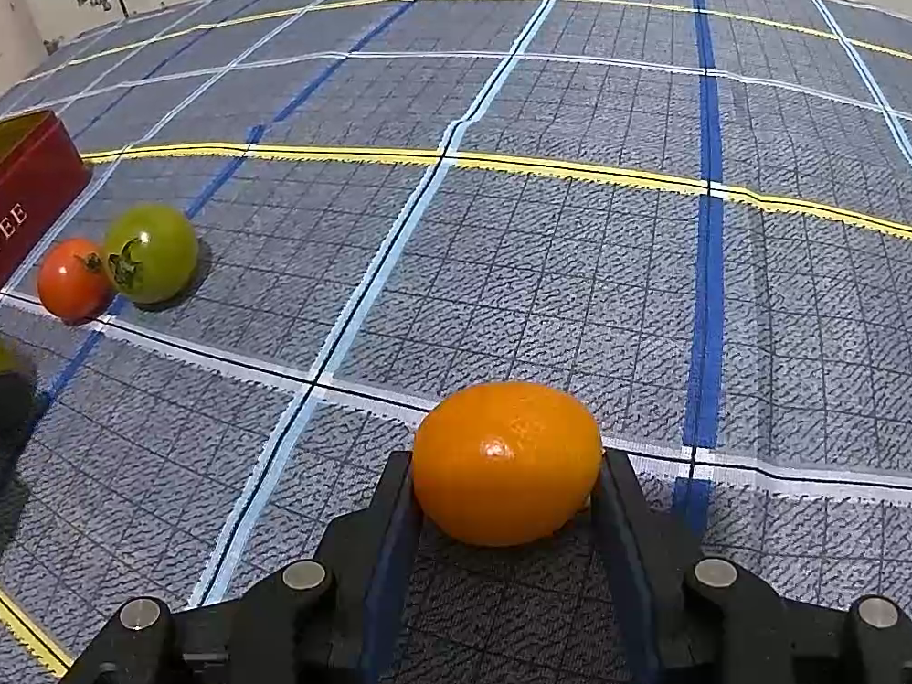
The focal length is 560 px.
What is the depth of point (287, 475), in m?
0.134
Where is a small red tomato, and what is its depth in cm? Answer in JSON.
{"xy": [75, 291], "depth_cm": 16.6}
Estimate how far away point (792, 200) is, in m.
0.186
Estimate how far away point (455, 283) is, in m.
0.172
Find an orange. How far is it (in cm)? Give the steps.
Location: (506, 460)
Opposite edges: (412, 464), (599, 464)
Apparent span = 599 - 412 = 187 px
True span ≈ 3.6 cm
Distance from the camera = focal length * true span / apparent span = 560 * 3.6 / 187 = 10.8 cm
